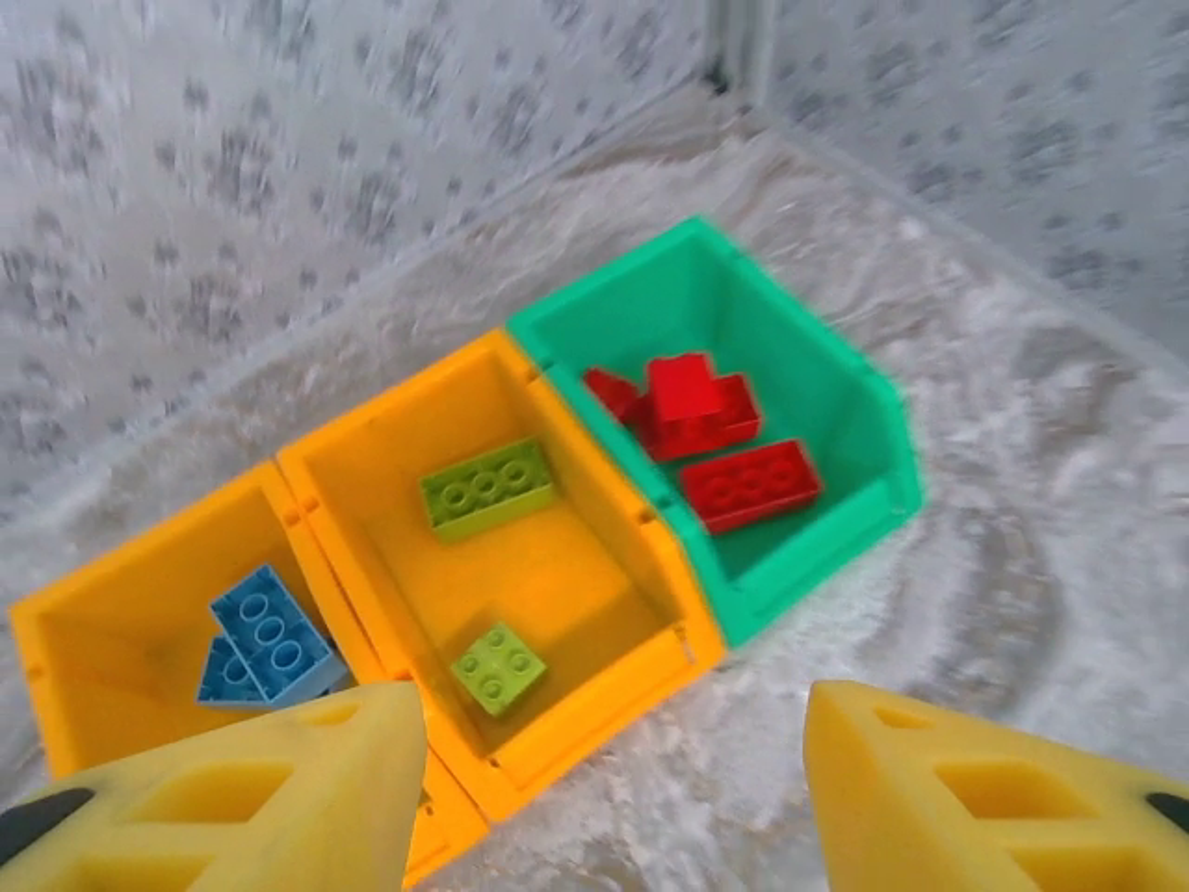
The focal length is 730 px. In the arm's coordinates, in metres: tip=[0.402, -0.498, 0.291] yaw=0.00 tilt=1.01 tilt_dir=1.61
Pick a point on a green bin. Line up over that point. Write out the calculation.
Green bin: at (827, 530)
Going straight down, the gripper lands at: (653, 847)
Offset right in the picture: about 0.083 m
Offset up in the picture: about 0.122 m
Picture right, in the arm's axes = (cos(yaw), sin(yaw)) = (cos(0.00), sin(0.00)) = (1.000, 0.000)
Picture up, in the arm's axes = (-sin(yaw), cos(yaw)) = (0.000, 1.000)
Move = offset right * picture right + offset up * picture up = 0.083 * (1.000, 0.000) + 0.122 * (0.000, 1.000) = (0.083, 0.122) m
New position = tip + move = (0.402, -0.498) + (0.083, 0.122) = (0.485, -0.376) m
Length of the move = sqrt(0.083^2 + 0.122^2) = 0.148 m
Lined up already (within 0.02 m)? 0.148 >= 0.02, so no
